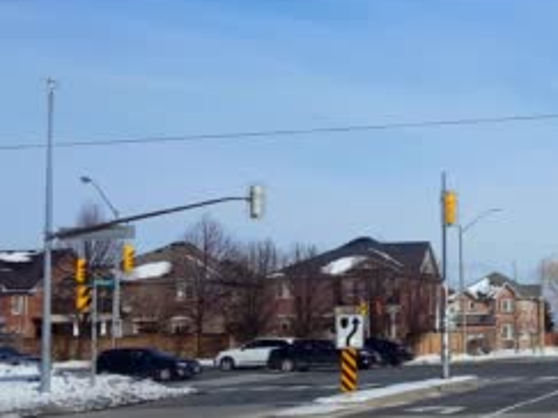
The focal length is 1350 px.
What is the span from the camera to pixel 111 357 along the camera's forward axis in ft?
207

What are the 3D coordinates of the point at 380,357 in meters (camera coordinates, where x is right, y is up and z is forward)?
(5.36, -7.86, 71.84)

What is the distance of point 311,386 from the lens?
161 feet

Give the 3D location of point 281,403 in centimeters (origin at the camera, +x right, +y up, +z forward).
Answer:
(9, -541, 3819)

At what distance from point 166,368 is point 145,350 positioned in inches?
62.5

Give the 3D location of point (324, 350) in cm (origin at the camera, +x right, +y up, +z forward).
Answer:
(227, -693, 6684)

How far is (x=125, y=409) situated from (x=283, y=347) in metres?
29.2

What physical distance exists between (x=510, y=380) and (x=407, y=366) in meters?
23.4

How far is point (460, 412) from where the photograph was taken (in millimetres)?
31320

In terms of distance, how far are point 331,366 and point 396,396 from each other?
2960 cm

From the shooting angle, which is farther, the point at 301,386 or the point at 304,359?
the point at 304,359

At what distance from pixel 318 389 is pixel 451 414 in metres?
16.4

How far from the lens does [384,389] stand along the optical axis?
41312 millimetres

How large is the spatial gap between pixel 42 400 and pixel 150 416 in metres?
8.04

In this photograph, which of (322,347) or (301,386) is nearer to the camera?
(301,386)

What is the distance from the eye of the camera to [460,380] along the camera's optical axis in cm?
4703

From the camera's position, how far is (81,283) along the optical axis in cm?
4765

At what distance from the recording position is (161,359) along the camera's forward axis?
204 feet

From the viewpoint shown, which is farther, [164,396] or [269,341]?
[269,341]

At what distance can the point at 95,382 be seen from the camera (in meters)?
49.4

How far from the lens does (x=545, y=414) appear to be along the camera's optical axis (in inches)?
1127
